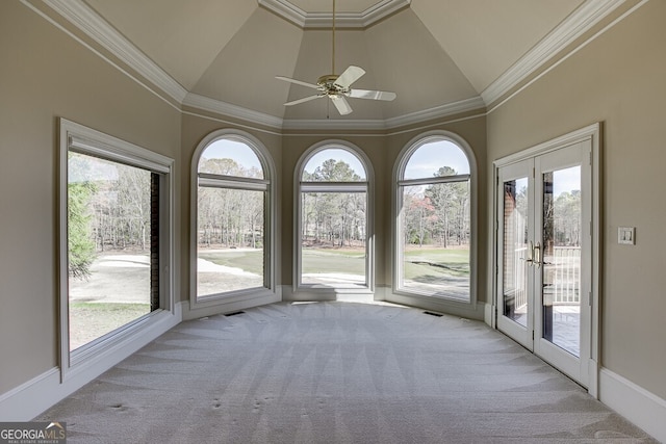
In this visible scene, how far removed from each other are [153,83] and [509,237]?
14.7 ft

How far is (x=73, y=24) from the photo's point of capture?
2822mm

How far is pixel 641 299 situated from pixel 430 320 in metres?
2.67

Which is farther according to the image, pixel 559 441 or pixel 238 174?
pixel 238 174

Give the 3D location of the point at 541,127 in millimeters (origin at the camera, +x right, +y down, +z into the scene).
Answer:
(2061, -936, 3549)

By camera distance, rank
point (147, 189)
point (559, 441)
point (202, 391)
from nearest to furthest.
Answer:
point (559, 441) → point (202, 391) → point (147, 189)

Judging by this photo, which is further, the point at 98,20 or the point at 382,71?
the point at 382,71

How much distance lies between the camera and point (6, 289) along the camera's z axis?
2.33m

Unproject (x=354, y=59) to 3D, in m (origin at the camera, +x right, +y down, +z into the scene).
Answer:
(0.30, -2.27, 5.02)

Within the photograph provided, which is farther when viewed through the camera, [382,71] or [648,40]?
[382,71]

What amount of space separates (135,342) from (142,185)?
1.71 m

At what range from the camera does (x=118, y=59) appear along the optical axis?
340 cm

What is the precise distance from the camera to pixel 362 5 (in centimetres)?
423

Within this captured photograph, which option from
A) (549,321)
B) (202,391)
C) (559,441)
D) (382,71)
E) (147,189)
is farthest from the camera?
(382,71)

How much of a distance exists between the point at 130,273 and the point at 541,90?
15.4 ft

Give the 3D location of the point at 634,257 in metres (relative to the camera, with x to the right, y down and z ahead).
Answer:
(2.10, 0.25, 2.50)

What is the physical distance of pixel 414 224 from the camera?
5695mm

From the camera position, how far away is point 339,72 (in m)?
5.16

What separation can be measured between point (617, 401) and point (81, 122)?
4652 millimetres

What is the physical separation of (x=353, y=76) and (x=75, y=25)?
2237 millimetres

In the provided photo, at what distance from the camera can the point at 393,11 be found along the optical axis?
4.25m

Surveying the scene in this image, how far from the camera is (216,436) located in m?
2.28

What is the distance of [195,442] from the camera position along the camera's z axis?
7.26 feet
